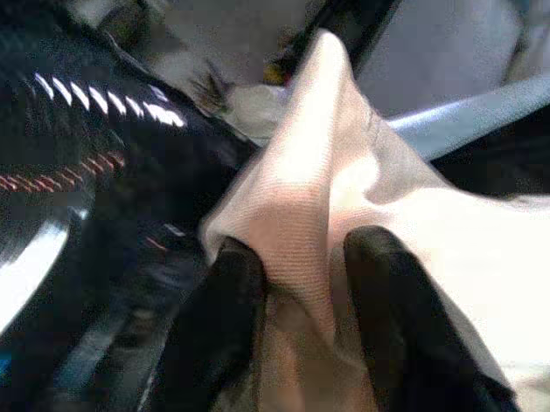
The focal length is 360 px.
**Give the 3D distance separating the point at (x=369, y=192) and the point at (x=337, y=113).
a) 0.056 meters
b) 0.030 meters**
b

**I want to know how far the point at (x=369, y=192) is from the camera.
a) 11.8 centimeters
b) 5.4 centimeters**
a

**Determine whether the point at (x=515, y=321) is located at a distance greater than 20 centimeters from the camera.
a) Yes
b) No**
b

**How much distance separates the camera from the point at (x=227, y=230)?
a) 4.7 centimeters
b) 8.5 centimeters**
b

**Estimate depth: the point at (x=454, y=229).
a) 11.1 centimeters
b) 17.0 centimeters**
a

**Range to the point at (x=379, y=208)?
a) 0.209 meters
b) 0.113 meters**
b

